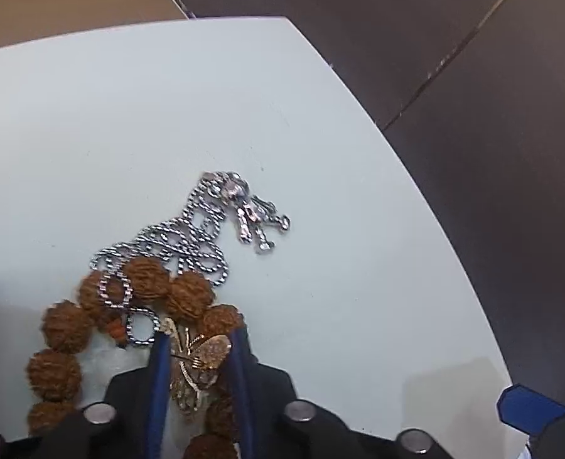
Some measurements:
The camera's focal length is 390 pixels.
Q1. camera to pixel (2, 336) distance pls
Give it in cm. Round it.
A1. about 11 cm

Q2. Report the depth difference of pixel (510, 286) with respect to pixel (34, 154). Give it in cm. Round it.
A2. about 40 cm

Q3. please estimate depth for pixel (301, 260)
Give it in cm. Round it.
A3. about 18 cm

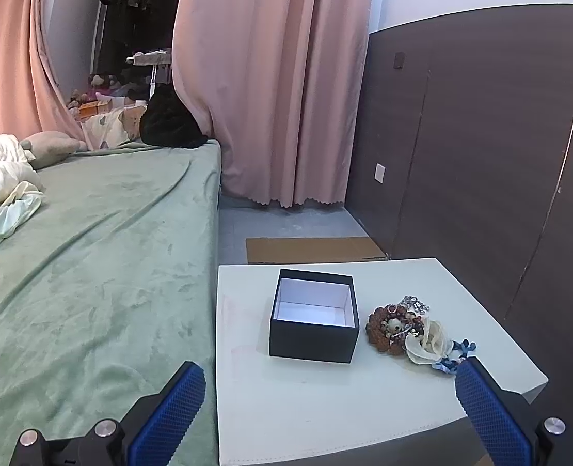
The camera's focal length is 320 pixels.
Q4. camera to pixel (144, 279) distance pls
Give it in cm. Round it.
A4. about 51 cm

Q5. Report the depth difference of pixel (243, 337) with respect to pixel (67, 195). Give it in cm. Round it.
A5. about -51 cm

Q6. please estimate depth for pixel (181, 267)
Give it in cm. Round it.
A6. about 56 cm

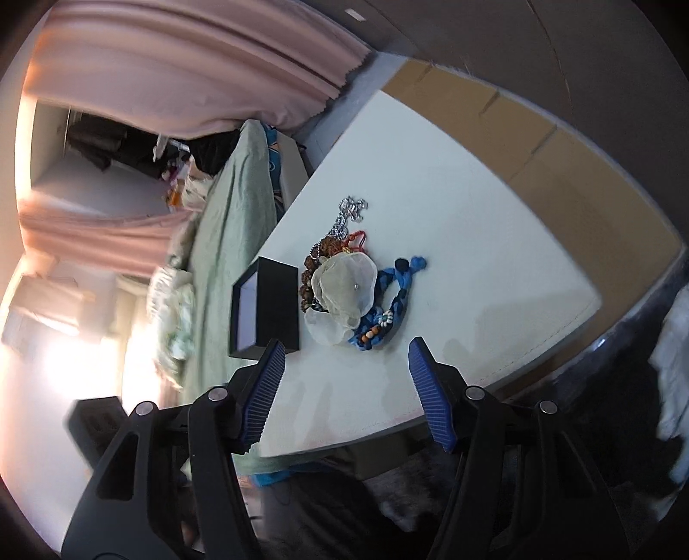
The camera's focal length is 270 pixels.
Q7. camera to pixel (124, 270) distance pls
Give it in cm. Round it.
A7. about 194 cm

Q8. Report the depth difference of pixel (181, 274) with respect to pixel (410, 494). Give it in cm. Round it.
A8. about 80 cm

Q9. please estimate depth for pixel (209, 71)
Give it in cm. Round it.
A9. about 107 cm

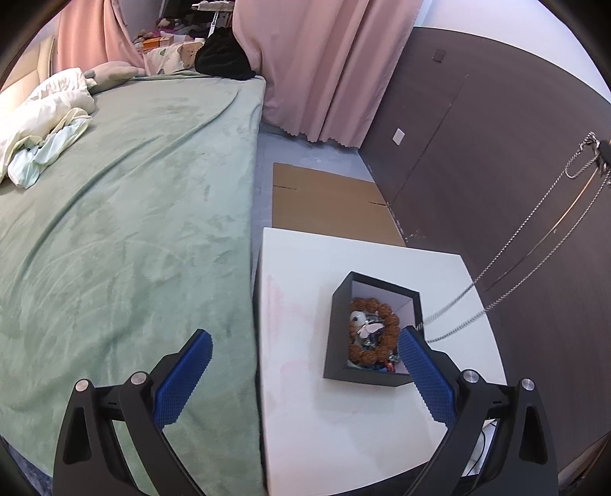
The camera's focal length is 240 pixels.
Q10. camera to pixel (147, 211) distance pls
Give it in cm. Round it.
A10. about 31 cm

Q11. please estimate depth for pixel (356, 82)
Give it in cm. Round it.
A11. about 119 cm

